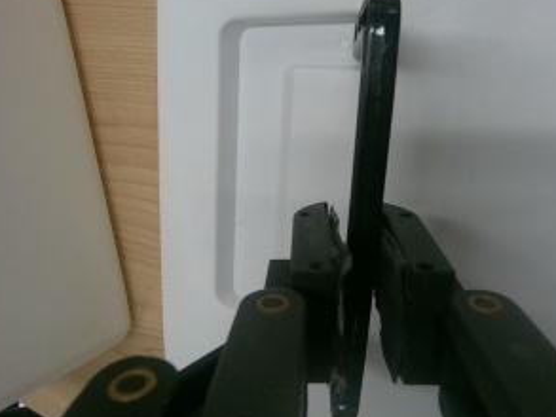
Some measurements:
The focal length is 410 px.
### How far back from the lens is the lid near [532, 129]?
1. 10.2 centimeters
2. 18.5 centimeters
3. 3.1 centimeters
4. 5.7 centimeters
1

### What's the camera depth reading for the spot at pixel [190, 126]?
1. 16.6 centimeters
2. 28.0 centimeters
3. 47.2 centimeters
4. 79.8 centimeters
1

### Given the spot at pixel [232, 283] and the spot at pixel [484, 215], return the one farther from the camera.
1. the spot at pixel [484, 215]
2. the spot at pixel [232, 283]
2

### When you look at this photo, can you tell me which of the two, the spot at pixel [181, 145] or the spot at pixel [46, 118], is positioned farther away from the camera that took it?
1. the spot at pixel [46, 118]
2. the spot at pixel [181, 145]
1

